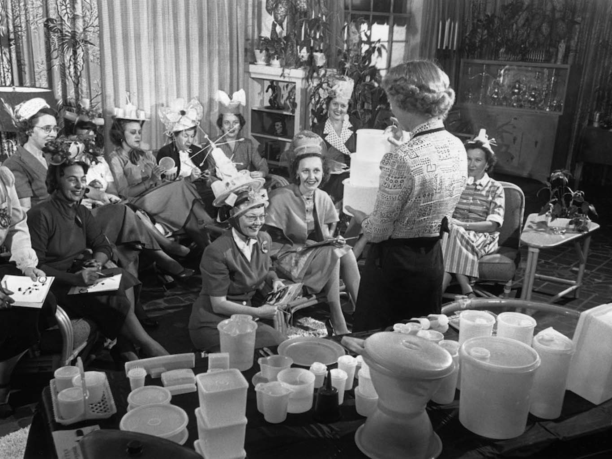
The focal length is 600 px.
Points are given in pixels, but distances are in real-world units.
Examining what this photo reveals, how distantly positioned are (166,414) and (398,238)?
134 centimetres

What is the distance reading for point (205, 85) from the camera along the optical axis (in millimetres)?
6564

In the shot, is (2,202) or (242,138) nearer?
(2,202)

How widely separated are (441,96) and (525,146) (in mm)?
7303

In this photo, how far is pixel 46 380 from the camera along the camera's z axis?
3.33m

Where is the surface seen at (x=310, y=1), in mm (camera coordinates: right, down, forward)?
(52, -2569, 6814)

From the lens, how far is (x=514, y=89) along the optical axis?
9311 mm

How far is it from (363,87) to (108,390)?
5358 millimetres

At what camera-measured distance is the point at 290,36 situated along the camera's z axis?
6.75 m

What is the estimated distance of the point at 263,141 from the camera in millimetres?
7291

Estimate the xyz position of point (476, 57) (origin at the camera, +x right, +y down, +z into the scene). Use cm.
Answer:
(278, -281, 979)

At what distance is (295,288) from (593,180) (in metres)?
7.64

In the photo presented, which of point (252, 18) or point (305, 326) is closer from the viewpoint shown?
point (305, 326)

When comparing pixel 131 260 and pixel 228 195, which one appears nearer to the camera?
pixel 228 195

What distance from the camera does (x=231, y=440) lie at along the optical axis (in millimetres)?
1481

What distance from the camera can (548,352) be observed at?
68.0 inches

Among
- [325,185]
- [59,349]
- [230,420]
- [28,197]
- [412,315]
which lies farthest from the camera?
[325,185]

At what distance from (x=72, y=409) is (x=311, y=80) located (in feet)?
18.0

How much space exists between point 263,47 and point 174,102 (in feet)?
5.23

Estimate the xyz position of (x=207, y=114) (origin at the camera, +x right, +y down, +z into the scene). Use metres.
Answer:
(-1.08, -1.26, 6.66)

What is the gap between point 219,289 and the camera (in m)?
3.02

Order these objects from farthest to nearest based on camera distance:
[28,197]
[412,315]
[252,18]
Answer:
[252,18] → [28,197] → [412,315]

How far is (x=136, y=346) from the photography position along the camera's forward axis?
3564 millimetres
